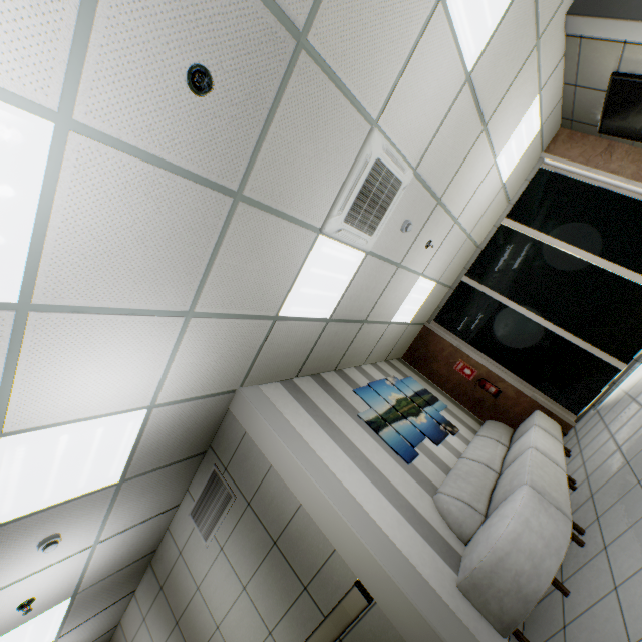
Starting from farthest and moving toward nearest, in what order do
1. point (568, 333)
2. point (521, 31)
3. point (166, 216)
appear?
point (568, 333), point (521, 31), point (166, 216)

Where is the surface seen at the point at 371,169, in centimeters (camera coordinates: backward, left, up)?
(-299, -47, 142)

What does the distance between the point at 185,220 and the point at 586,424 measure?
660 centimetres

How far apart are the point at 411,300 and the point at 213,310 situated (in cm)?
414

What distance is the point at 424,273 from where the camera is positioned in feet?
18.4

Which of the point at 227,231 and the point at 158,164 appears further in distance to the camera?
the point at 227,231

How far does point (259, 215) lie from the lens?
8.16 feet

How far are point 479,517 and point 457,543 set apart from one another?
0.36 meters

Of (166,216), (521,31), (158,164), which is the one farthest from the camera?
(521,31)

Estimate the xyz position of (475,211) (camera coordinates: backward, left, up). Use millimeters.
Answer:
(-5570, -2689, 1906)

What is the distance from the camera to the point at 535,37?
3711 mm

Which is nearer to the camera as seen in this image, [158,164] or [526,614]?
[158,164]

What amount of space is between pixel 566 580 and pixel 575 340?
15.0 feet

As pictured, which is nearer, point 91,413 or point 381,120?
point 91,413

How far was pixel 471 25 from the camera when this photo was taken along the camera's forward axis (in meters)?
2.89

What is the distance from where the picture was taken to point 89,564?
3662 millimetres

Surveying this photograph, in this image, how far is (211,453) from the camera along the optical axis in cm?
398

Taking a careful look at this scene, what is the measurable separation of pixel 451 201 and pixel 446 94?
1.69m

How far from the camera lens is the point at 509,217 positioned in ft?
21.9

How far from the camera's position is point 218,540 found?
387cm

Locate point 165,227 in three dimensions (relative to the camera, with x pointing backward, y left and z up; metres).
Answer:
(-2.04, 0.99, 0.60)

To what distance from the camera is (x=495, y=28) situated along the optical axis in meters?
3.15

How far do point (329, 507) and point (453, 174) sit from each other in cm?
423
